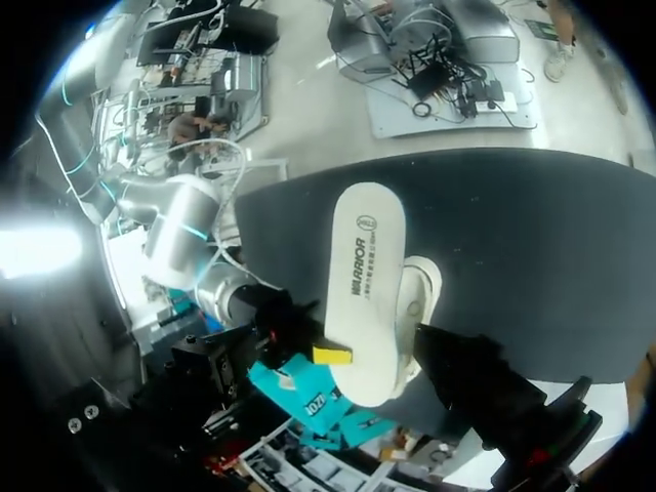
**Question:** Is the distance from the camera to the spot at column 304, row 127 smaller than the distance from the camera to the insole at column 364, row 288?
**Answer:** no

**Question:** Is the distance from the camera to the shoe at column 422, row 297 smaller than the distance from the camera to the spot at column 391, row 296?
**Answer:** no

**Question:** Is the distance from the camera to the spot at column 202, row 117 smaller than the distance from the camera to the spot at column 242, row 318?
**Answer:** no

